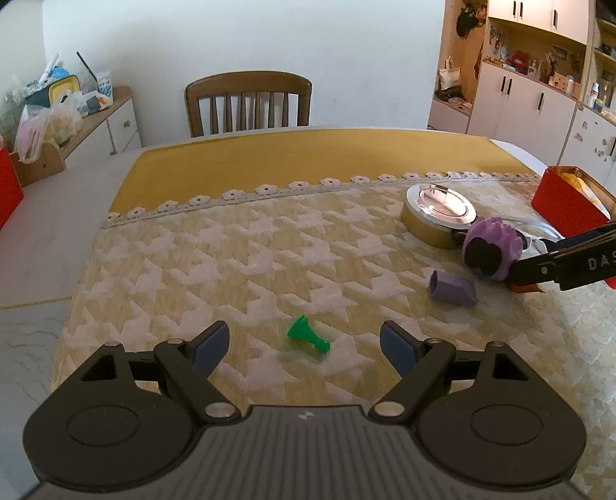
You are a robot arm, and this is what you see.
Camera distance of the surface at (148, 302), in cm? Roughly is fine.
About 18 cm
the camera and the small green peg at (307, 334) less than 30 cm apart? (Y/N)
Y
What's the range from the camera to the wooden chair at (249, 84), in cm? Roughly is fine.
About 84 cm
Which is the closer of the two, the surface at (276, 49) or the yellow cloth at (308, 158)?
The yellow cloth at (308, 158)
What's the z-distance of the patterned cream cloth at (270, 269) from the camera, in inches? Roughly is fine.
About 8 in
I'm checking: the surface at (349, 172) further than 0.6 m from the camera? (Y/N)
N
